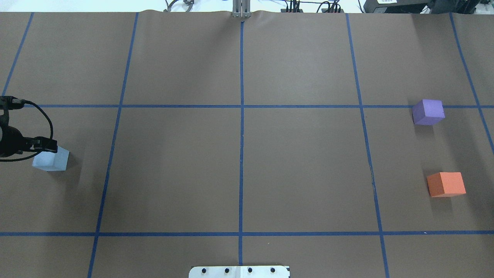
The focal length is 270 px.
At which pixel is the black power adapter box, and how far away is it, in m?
(371, 6), 1.142 m
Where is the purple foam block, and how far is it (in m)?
(424, 112), 0.838 m
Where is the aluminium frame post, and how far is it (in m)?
(241, 9), 0.987 m
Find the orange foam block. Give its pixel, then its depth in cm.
(440, 184), 76.5 cm
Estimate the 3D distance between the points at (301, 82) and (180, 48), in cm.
45.6
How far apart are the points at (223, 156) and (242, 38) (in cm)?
45.6
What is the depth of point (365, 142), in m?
0.86
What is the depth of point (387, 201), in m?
0.79
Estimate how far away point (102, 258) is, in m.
0.73
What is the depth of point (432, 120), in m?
0.84
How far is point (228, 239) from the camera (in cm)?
75.5
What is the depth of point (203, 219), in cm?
76.8
